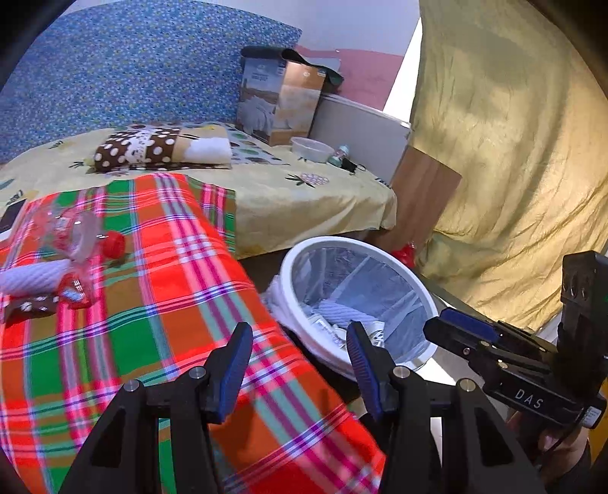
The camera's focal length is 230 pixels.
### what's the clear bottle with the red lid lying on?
a colorful plaid cloth

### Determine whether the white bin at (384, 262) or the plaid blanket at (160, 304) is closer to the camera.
plaid blanket

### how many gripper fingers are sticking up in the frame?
Two gripper fingers are visible.

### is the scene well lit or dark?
well lit

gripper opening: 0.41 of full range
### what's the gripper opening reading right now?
The gripper opening is 0.41 of full range.

